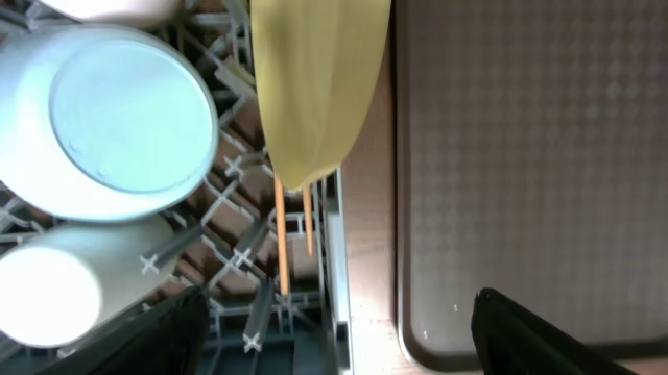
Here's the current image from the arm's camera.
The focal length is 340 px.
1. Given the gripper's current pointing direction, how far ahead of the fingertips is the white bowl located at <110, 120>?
9.5cm
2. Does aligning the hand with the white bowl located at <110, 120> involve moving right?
no
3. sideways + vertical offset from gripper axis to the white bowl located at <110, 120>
11.3cm left, then 2.9cm up
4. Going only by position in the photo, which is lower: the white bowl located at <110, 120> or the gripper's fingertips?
the gripper's fingertips
